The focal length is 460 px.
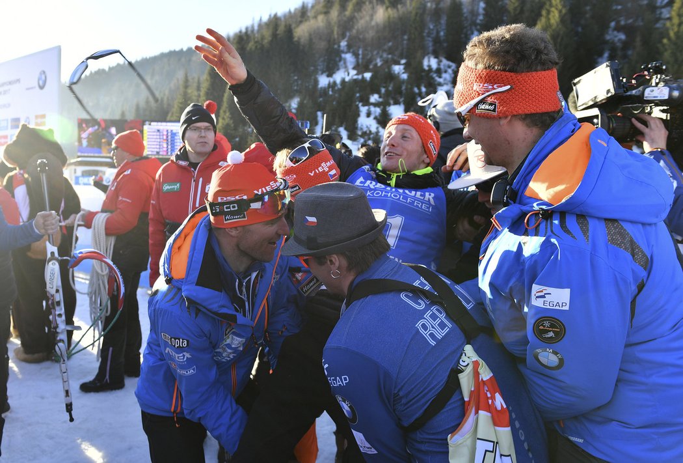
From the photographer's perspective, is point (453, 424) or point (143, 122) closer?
point (453, 424)

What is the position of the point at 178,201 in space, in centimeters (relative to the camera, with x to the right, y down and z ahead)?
(-137, -25, 388)

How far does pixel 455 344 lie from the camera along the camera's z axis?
4.57ft

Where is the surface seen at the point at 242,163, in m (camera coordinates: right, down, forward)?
(-0.48, -0.32, 2.21)

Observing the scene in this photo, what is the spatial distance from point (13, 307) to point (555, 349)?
539cm

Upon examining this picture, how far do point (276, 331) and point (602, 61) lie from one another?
37341 mm

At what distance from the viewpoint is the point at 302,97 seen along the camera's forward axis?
43625 mm

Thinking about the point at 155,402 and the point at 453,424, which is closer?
the point at 453,424

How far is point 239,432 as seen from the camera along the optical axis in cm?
207

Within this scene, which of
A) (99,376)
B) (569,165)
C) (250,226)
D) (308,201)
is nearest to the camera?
(569,165)

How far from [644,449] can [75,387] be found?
4.31 m

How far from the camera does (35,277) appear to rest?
4.40 metres

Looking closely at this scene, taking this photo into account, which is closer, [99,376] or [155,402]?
[155,402]

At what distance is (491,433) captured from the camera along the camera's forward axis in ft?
4.26

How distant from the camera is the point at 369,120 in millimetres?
36656

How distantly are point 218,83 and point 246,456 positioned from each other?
45.9 metres

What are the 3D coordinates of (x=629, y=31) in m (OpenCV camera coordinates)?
(21.13, -14.63, 33.78)

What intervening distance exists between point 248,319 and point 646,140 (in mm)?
2429

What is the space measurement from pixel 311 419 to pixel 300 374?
23cm

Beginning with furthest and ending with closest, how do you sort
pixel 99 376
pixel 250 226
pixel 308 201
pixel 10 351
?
pixel 10 351
pixel 99 376
pixel 250 226
pixel 308 201

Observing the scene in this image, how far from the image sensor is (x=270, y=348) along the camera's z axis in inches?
94.4

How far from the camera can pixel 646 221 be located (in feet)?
4.04

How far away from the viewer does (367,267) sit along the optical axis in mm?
1562
